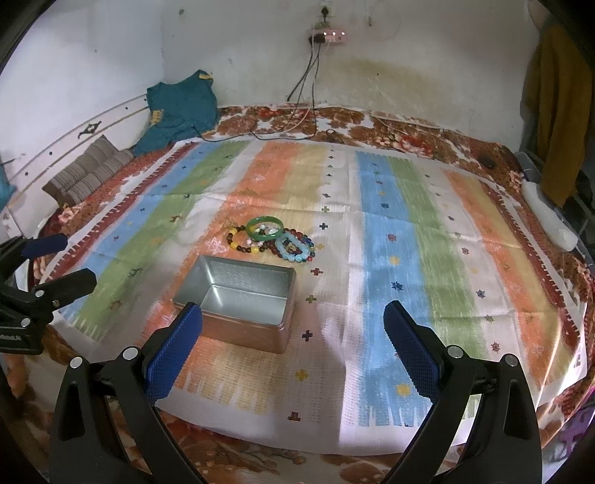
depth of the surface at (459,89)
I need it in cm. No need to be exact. 71 centimeters
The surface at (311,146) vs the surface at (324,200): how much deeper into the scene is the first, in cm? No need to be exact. 23 centimeters
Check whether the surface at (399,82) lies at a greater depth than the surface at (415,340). yes
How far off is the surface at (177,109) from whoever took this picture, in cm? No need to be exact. 88 centimeters
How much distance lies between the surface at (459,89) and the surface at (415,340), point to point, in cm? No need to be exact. 126 centimeters
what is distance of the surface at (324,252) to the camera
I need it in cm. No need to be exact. 40 centimeters
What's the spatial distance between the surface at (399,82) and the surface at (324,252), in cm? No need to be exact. 98 centimeters
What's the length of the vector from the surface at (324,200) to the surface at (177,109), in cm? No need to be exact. 94 centimeters
